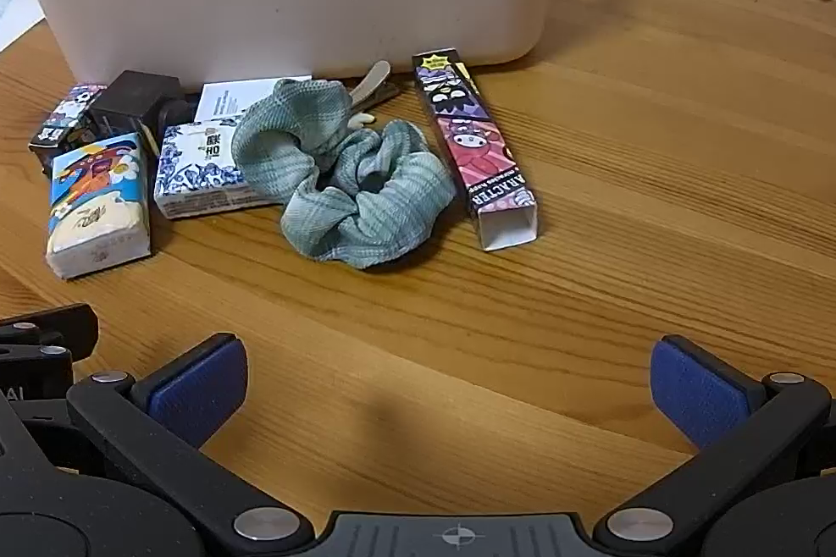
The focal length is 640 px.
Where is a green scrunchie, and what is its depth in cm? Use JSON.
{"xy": [361, 180], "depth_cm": 26.4}
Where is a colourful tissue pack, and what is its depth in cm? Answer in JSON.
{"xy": [98, 206], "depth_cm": 24.6}
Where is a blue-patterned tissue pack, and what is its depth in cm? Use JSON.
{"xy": [200, 180], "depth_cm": 25.8}
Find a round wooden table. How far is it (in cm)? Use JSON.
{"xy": [759, 142], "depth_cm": 30.5}
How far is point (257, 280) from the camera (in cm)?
24.8
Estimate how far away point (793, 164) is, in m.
0.293
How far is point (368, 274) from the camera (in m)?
0.251
